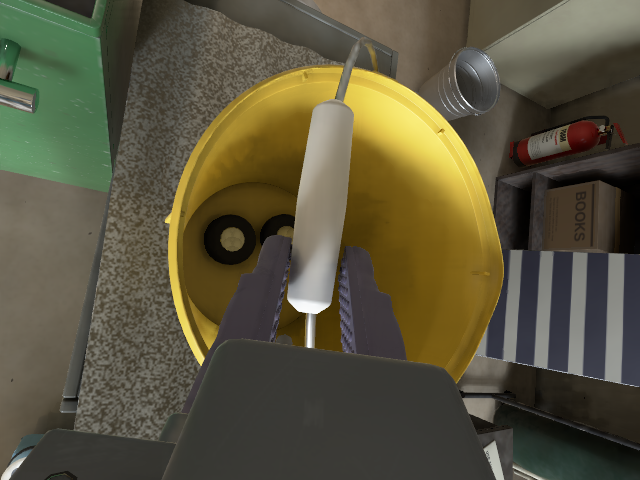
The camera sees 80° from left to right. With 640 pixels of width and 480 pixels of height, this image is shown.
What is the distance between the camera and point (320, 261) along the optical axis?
0.485ft

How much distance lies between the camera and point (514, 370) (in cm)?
199.4

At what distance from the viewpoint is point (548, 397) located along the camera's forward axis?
1994mm

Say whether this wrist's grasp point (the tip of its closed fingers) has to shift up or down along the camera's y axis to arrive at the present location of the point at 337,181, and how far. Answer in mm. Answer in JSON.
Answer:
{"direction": "up", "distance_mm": 31}

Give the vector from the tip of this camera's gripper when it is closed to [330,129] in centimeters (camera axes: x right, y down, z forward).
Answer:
(0.6, -5.3, -1.3)

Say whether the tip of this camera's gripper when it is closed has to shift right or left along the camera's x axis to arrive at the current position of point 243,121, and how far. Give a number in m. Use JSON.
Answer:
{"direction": "left", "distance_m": 0.054}

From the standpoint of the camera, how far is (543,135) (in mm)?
1945

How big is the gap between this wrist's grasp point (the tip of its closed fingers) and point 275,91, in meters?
0.155

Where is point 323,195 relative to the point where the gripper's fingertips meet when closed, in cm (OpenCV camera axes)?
(0.3, -2.6, -1.8)

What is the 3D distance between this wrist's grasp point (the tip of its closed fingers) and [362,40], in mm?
134

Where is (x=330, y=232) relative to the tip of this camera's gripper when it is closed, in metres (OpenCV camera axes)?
(0.006, -0.011, -0.018)

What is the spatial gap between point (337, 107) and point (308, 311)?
0.083 meters

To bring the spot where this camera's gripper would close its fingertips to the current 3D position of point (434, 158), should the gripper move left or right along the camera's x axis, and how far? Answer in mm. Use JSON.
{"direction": "right", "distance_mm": 109}

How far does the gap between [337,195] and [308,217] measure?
0.048 ft

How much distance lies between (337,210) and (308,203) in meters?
0.012

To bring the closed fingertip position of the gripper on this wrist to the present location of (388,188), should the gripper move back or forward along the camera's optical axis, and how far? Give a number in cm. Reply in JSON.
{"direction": "forward", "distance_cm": 25.5}

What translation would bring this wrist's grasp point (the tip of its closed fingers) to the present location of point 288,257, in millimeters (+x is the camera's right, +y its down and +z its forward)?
(-11, -1, -16)

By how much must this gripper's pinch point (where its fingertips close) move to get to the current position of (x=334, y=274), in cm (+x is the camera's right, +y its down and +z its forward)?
(0.8, 0.6, -1.5)

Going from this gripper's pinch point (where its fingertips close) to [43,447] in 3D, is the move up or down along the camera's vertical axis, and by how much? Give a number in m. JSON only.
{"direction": "down", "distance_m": 0.021}

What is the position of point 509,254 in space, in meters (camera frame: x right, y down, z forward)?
(0.712, 0.054, 1.438)
